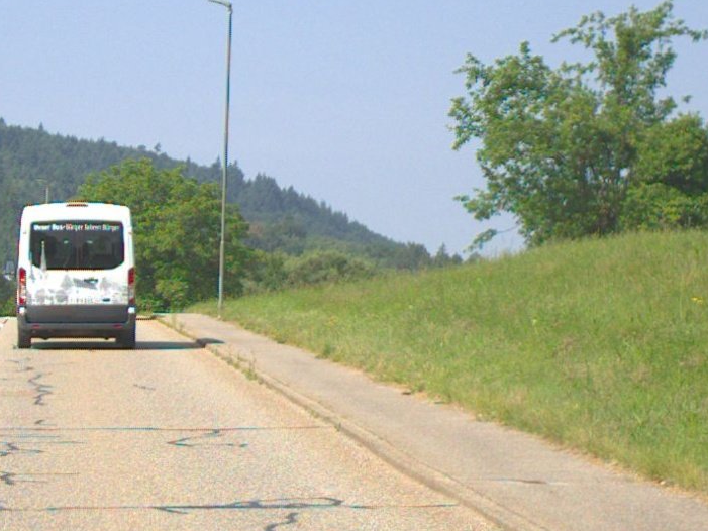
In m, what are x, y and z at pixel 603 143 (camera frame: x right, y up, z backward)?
(5.76, 2.80, -80.60)

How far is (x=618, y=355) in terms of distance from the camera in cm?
3361

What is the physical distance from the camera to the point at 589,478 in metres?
24.2

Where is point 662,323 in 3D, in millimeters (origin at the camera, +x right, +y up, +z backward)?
(3071, -578, -34831)

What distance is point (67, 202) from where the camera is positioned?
5710 cm

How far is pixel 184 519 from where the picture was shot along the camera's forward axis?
20.9 meters

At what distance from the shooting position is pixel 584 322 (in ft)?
125

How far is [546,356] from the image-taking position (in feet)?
120

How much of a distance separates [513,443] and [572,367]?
19.8 ft

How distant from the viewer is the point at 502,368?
36155 millimetres

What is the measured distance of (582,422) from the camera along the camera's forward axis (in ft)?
93.1

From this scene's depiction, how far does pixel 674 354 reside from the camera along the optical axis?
30815 mm

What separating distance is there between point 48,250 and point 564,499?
3540cm

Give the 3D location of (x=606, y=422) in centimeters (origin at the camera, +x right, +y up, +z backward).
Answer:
(201, -125, -2787)

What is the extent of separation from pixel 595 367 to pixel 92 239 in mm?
24221
